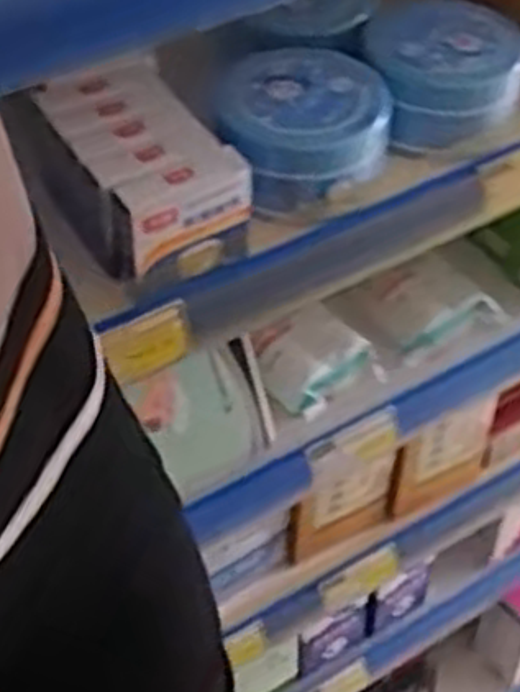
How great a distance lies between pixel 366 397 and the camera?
0.76m

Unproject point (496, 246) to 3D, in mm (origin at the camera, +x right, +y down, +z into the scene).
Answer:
(182, -77, 847)

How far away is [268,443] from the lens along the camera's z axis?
726 mm

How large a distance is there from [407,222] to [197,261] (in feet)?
0.44

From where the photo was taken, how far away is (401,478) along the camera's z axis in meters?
0.89

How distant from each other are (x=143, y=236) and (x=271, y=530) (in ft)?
1.29

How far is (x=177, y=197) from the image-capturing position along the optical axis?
0.52 m

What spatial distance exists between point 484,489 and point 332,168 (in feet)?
1.61

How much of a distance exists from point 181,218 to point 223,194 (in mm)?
25

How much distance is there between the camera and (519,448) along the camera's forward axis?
960mm

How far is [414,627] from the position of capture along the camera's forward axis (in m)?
1.12

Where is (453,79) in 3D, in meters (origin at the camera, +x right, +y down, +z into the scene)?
(0.107, -0.147, 0.596)

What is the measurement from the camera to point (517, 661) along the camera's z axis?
122.4 cm

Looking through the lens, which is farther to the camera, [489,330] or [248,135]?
[489,330]

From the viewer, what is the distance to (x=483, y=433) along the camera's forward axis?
0.92m

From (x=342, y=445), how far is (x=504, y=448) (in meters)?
0.26

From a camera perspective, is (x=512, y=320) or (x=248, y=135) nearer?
(x=248, y=135)

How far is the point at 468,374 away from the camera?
2.597ft

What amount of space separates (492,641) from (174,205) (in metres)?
0.86

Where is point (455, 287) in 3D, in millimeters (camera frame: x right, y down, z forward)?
(141, -43, 795)
